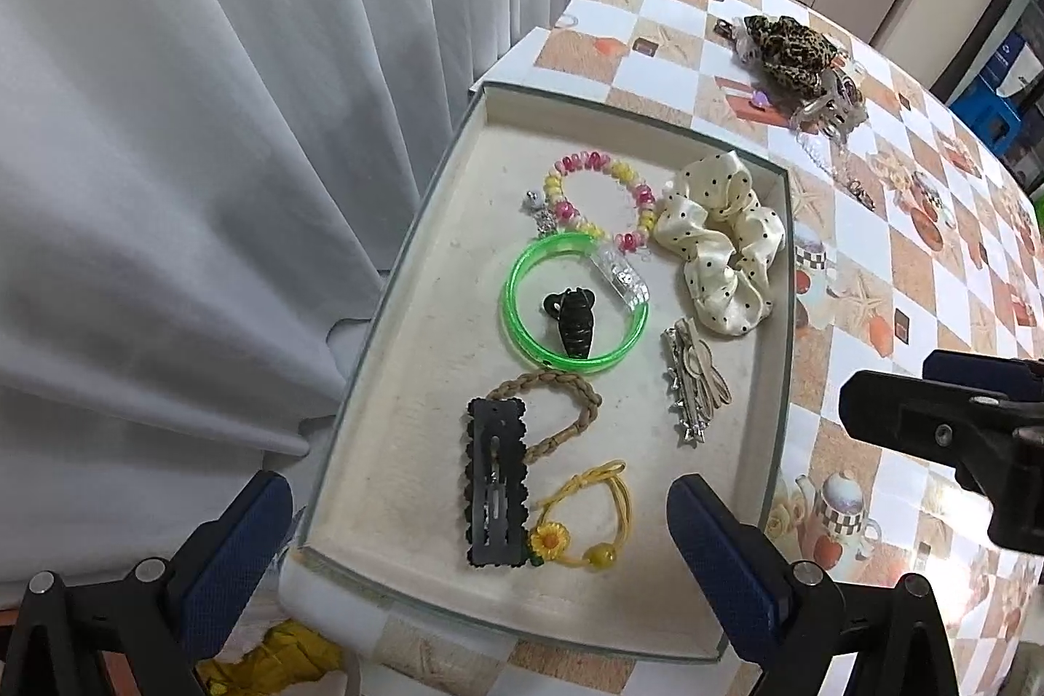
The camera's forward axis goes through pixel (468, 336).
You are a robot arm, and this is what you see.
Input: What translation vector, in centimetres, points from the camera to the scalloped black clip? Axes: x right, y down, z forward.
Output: (1.1, 7.8, 20.1)
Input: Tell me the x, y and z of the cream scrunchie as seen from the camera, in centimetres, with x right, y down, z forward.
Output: (14.7, -2.6, 22.6)
